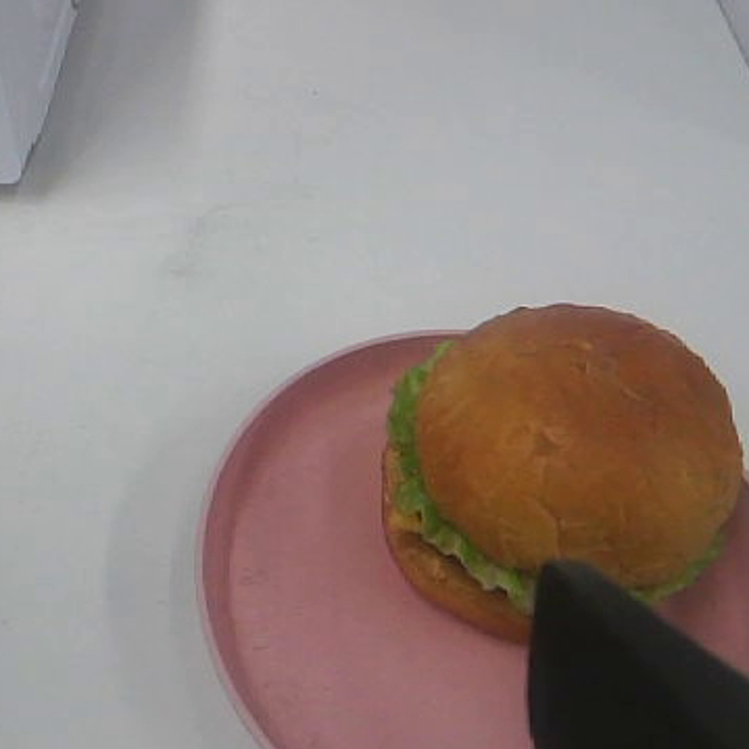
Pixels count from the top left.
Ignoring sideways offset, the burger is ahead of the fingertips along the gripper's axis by 186 mm.
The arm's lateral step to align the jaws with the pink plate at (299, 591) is 28 mm right.
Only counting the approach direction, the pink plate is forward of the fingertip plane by 229 mm.
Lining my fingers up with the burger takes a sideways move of 106 mm right.
